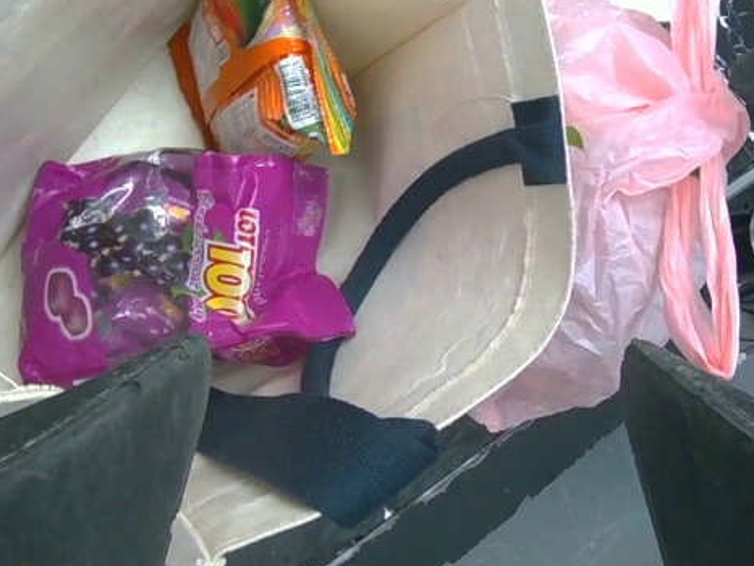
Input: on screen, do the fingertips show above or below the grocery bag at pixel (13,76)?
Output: below
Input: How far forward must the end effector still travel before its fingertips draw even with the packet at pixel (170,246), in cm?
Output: ~16.7 cm
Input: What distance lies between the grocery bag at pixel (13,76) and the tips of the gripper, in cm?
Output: ~21.7 cm
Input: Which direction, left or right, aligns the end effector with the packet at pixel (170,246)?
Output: left
